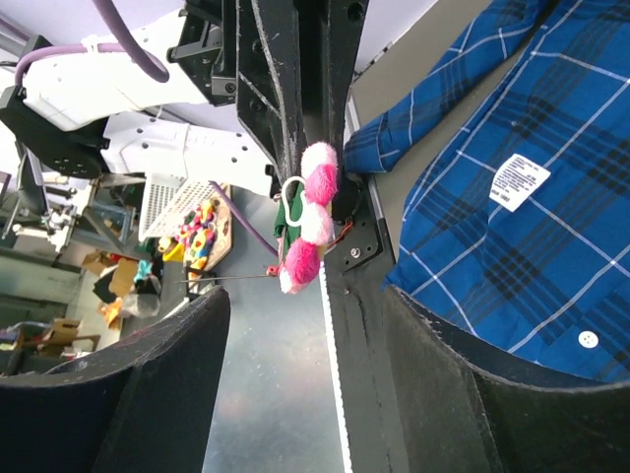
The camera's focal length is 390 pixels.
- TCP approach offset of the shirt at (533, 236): 0.150 m
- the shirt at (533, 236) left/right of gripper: right
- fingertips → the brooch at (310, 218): 0.029 m
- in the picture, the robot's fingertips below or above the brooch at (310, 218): below
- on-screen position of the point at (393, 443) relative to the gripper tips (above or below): below
